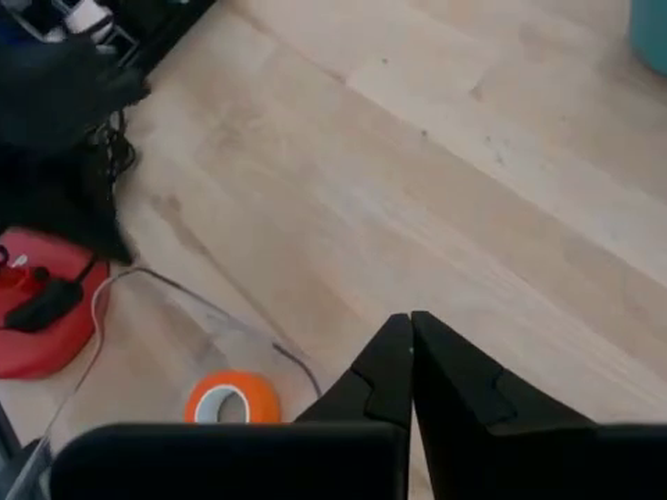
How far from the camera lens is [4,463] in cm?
39.7

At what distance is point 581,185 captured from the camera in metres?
0.297

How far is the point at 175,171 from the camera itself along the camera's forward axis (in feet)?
1.436

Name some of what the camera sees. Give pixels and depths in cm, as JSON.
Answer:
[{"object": "orange roll", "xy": [231, 397], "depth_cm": 34.3}]

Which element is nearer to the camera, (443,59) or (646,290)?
(646,290)

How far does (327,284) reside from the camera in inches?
13.54

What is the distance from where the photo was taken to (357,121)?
0.380m

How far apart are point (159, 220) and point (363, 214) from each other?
0.651ft

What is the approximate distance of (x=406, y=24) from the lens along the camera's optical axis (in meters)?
0.394

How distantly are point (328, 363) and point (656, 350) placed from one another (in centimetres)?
20.9

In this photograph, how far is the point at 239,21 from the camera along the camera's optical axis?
472mm

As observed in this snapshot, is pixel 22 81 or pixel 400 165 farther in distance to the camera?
pixel 400 165

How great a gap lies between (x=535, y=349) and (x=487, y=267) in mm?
62

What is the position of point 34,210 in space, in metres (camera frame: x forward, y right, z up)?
(0.262, -0.167, 0.022)

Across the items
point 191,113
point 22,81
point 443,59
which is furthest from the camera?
point 191,113

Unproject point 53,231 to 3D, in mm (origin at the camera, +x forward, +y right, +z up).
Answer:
(279, -167, 11)

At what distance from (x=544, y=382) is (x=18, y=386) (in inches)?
17.46

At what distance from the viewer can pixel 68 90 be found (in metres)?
0.227
